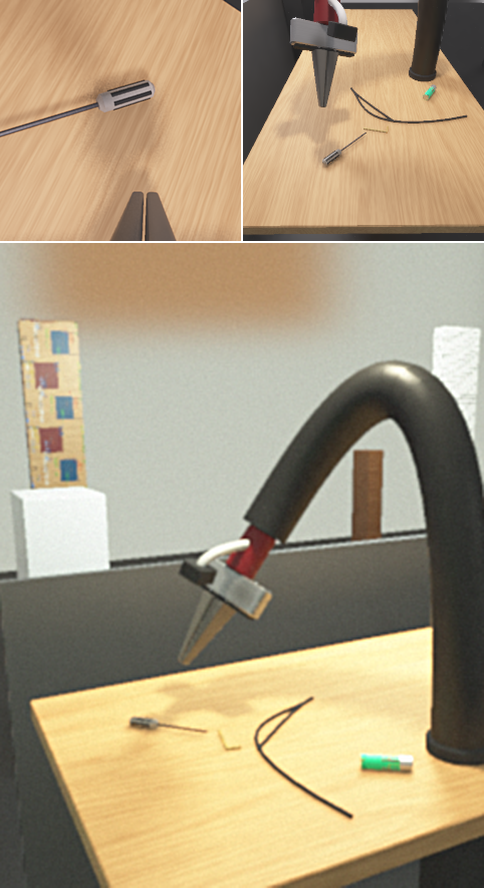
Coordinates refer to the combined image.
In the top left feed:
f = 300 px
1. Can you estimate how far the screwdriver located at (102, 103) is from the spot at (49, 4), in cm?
8.8 cm
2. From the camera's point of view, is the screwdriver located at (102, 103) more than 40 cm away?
no
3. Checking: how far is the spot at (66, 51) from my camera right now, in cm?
22.9 cm
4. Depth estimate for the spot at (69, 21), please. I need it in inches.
9.2 in
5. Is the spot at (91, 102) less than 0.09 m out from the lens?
no
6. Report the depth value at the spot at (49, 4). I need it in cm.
23.3 cm
